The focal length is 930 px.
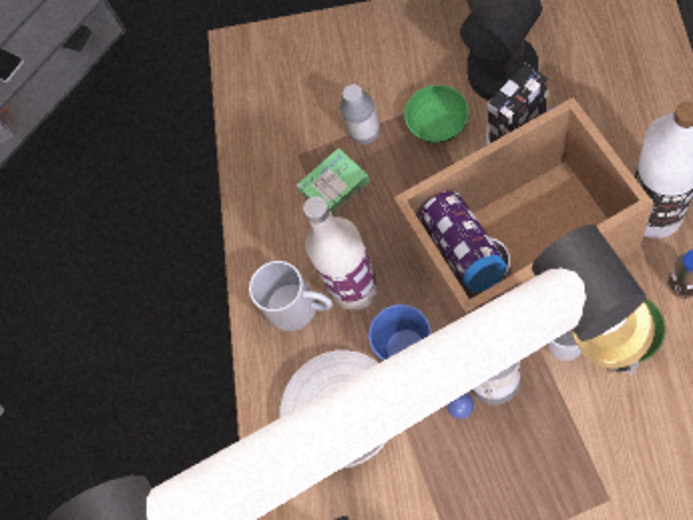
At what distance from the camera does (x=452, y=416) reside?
133.1 centimetres

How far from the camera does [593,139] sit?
4.218 feet

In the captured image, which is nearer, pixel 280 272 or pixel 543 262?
pixel 543 262

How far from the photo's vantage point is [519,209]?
1445mm

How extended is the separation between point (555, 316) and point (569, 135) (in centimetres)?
68.5

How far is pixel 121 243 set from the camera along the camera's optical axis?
2401 millimetres

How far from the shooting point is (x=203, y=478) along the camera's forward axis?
645 millimetres

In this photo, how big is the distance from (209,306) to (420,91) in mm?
982

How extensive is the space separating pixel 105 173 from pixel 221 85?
951mm

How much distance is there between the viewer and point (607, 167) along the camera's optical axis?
50.86 inches

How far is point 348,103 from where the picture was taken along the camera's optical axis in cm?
144.6

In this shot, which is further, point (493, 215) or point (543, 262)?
point (493, 215)

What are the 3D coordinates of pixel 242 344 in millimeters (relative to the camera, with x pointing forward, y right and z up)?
(1450, -158, -129)

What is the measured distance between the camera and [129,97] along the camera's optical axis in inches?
100.77

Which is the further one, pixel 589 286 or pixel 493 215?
pixel 493 215

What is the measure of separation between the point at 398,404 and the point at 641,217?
2.293 ft

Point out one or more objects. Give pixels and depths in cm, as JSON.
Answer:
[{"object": "bottle", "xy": [360, 115], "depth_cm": 146.0}, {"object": "bowl", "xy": [436, 113], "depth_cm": 153.2}, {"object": "box", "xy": [334, 181], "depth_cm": 149.2}]

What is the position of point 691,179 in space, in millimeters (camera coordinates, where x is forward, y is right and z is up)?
(1212, 465, 108)
